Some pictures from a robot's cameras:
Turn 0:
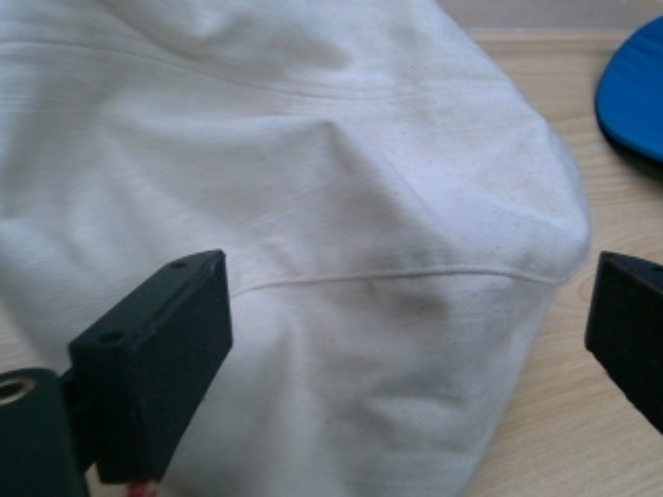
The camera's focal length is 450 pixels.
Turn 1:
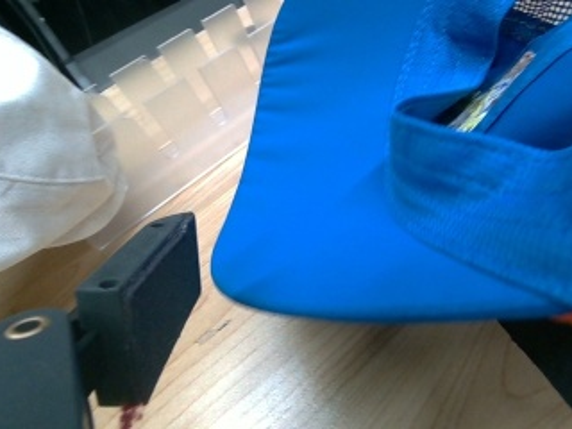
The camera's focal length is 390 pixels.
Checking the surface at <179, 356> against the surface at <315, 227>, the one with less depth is the surface at <315, 227>.
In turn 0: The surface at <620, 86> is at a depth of 28.7 cm.
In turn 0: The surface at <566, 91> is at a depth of 28.8 cm.
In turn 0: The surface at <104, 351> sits 6.5 cm from the camera.
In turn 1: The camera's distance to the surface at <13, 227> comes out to 15.5 cm.
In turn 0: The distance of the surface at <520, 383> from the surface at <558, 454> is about 2.8 cm.
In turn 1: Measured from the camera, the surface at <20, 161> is 15.8 cm away.
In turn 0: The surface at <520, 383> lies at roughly 17.5 cm from the camera.
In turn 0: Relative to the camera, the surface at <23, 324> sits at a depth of 15.8 cm.
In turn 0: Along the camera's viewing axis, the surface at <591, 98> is 28.9 cm out.
